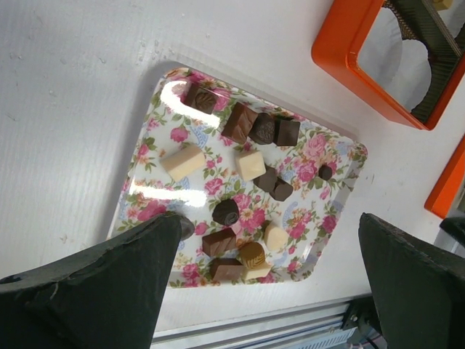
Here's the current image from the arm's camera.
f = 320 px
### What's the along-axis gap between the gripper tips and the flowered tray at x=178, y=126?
About 133 millimetres

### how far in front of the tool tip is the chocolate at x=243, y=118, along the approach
About 154 millimetres

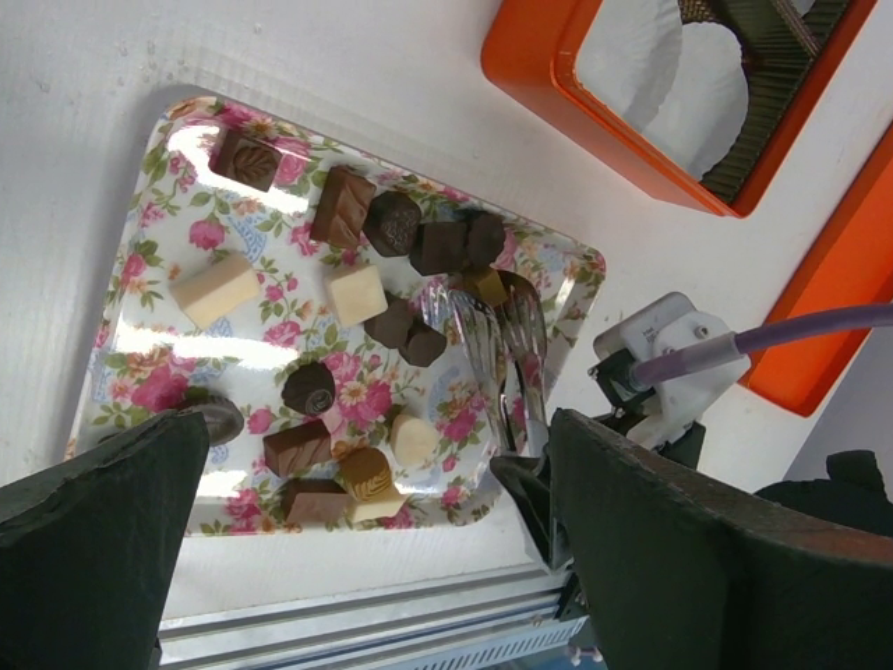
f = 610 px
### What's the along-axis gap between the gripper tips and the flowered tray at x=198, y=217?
About 131 millimetres

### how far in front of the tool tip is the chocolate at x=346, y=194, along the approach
About 152 millimetres

